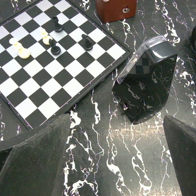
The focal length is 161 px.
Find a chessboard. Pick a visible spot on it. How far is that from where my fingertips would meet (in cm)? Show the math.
Where the fingertips would meet: pixel (116, 118), depth ≈ 14.9 cm
Chessboard: pixel (44, 61), depth ≈ 39.2 cm
Ahead = object depth - fingertip depth = 39.2 - 14.9 = 24.3 cm
Right of the fingertips ≈ -18.1 cm
Down from the fingertips ≈ -11.2 cm
Distance = √(ahead² + right² + down²) = √(24.3² + (-18.1)² + (-11.2)²) = 32.3 cm
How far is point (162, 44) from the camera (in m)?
0.21
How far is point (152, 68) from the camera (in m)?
0.21
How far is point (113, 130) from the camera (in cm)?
36.8
